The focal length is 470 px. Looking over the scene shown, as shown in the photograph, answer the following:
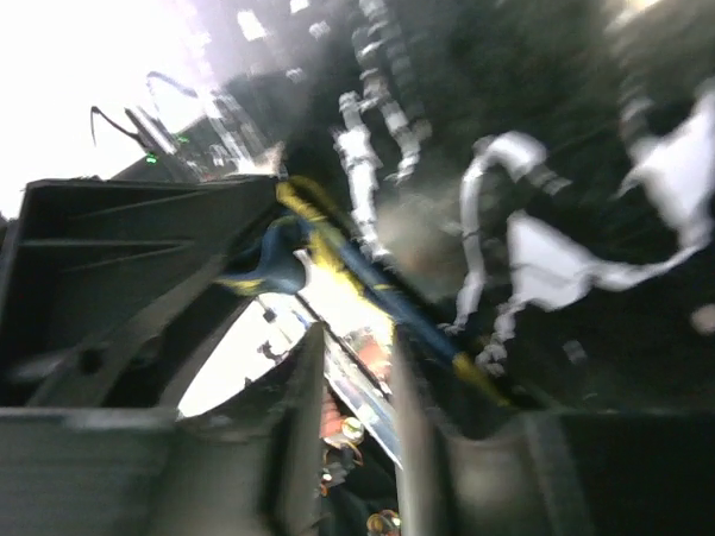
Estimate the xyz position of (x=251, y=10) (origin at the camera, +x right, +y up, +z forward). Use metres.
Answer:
(-0.022, 0.053, 0.095)

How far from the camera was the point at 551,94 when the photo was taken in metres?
0.05

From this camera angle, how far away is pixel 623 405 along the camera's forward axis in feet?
0.25

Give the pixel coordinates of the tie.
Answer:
(377, 283)

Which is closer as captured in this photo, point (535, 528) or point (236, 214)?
point (535, 528)

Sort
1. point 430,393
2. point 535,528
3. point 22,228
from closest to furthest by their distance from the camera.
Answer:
point 535,528, point 430,393, point 22,228

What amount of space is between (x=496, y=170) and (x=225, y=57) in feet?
0.32

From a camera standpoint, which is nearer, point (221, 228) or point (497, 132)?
point (497, 132)

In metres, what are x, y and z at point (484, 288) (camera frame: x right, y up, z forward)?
(0.025, -0.004, 0.090)

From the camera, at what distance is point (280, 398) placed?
0.09 metres

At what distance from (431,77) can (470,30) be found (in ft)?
0.04

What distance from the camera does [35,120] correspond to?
0.69 meters

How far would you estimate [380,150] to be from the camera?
8.8 cm

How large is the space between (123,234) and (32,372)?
0.05 metres

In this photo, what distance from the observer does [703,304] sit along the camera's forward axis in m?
0.05

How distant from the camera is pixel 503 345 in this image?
0.329 ft

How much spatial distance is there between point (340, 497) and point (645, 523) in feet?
3.25

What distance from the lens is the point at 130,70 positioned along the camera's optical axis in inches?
12.69
